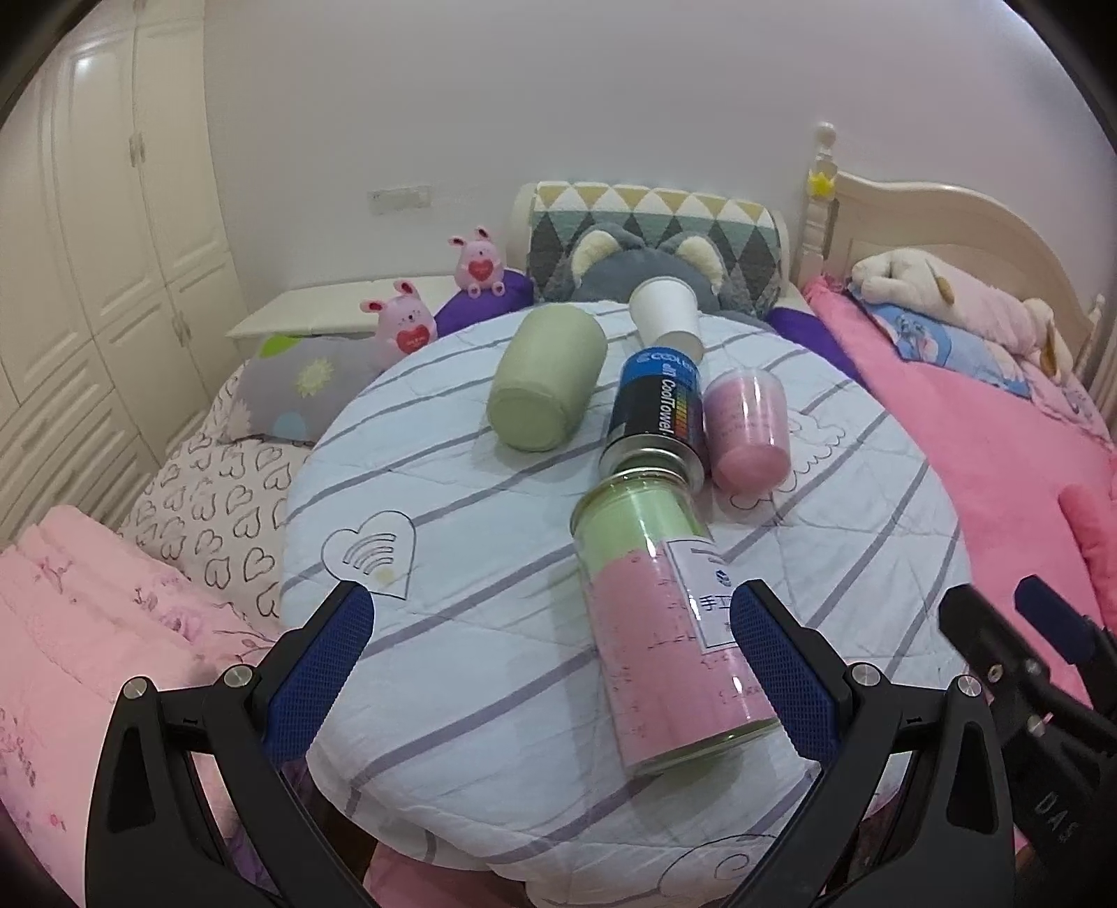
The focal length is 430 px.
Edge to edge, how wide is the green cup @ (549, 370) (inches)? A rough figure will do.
3 in
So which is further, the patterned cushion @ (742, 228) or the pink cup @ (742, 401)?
the patterned cushion
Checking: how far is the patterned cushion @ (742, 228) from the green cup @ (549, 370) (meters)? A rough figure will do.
0.95 m
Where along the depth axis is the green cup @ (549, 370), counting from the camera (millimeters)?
285 mm
